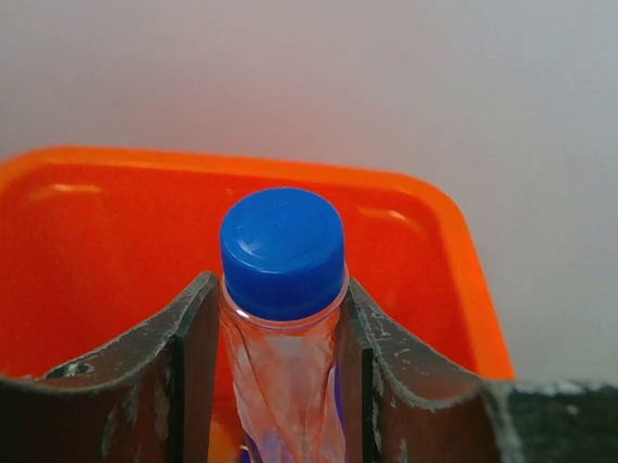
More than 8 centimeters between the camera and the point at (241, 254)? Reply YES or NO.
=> YES
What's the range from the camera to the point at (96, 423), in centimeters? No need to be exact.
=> Maybe 5 centimeters.
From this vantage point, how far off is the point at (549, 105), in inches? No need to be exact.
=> It's 15 inches away.
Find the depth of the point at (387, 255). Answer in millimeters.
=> Depth: 334 millimeters.
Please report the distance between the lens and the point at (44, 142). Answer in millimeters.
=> I'd estimate 435 millimeters.
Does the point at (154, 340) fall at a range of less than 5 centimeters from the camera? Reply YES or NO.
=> NO
